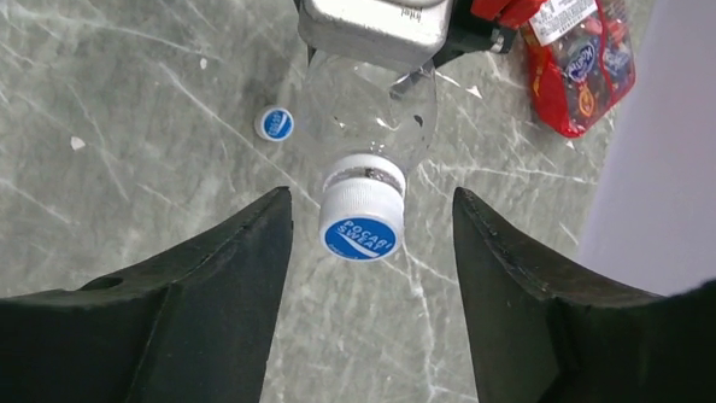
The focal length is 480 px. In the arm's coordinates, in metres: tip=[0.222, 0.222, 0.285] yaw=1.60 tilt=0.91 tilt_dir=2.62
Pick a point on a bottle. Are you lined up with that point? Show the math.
Bottle: pixel (369, 116)
Spot straight below the gripper: (353, 192)
Gap right in the picture ≈ 0.017 m
Gap up in the picture ≈ 0.024 m
Picture right, in the arm's axes = (cos(yaw), sin(yaw)) = (cos(1.60), sin(1.60)) = (-0.029, 1.000)
Picture up, in the arm's axes = (-sin(yaw), cos(yaw)) = (-1.000, -0.029)
Move = gap right × picture right + gap up × picture up = 0.017 × (-0.029, 1.000) + 0.024 × (-1.000, -0.029) = (-0.024, 0.016) m
Target = tip + move = (0.222, 0.222) + (-0.024, 0.016) = (0.198, 0.238) m
Length of the move = √((-0.024)² + 0.016²) = 0.029 m
Lined up (within 0.02 m)? 0.029 ≥ 0.02, so no
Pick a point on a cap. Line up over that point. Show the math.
Cap: pixel (275, 122)
Spot straight below the gripper: (353, 192)
Gap right in the picture ≈ 0.065 m (measured parallel to the ground, though from here the point appears left of the landing spot)
Gap up in the picture ≈ -0.001 m
Picture right, in the arm's axes = (cos(yaw), sin(yaw)) = (cos(1.60), sin(1.60)) = (-0.029, 1.000)
Picture up, in the arm's axes = (-sin(yaw), cos(yaw)) = (-1.000, -0.029)
Move = gap right × picture right + gap up × picture up = 0.065 × (-0.029, 1.000) + (-0.001) × (-1.000, -0.029) = (-0.001, 0.065) m
Target = tip + move = (0.222, 0.222) + (-0.001, 0.065) = (0.221, 0.287) m
Length of the move = √((-0.001)² + 0.065²) = 0.065 m
Lined up before moving (within 0.02 m)? 0.065 ≥ 0.02, so no
